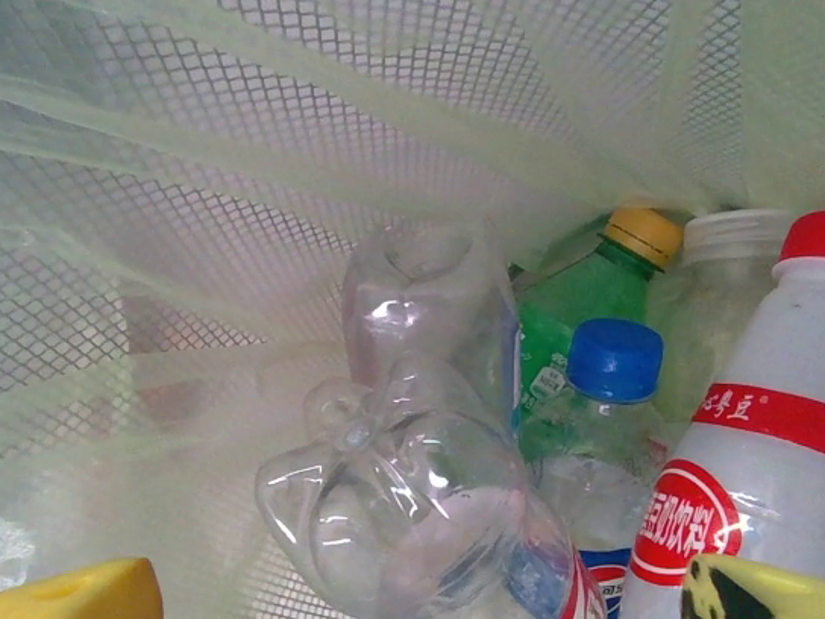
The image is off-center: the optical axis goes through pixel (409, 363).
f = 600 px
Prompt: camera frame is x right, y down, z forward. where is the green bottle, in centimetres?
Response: [8.1, -3.2, 24.7]

